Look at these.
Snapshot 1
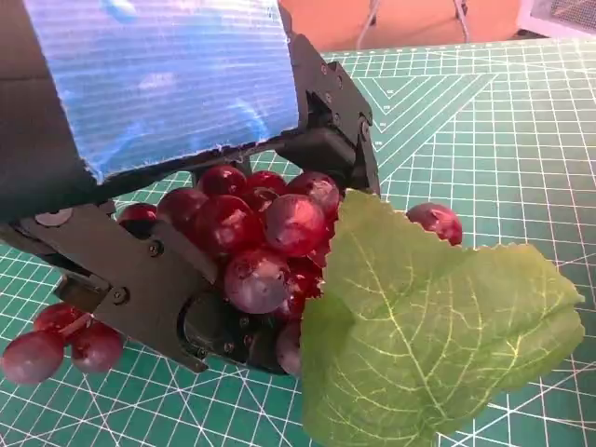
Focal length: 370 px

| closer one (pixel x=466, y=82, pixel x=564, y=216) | pixel x=564, y=216 |
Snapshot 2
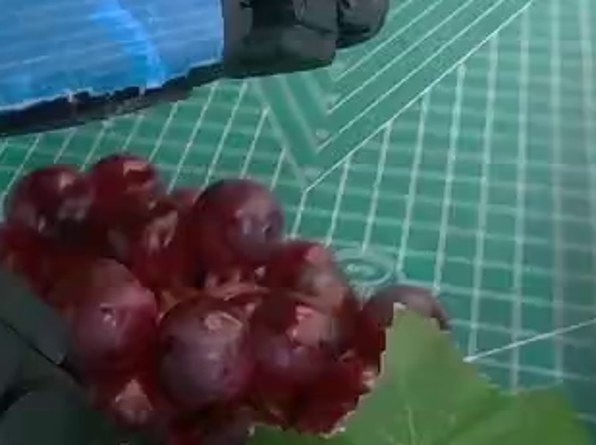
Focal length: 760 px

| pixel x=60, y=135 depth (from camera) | 24cm |
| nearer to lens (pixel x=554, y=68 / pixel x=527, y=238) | pixel x=527, y=238 |
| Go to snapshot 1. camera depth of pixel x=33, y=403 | 14cm |
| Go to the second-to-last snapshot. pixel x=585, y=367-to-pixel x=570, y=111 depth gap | 7cm |
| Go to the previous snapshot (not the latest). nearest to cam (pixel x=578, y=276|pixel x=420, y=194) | pixel x=578, y=276 |
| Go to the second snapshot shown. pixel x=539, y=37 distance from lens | 27cm |
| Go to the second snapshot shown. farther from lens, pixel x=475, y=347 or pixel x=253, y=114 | pixel x=253, y=114 |
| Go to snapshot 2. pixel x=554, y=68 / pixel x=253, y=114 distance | 10cm |
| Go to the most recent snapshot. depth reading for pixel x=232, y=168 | 23cm |
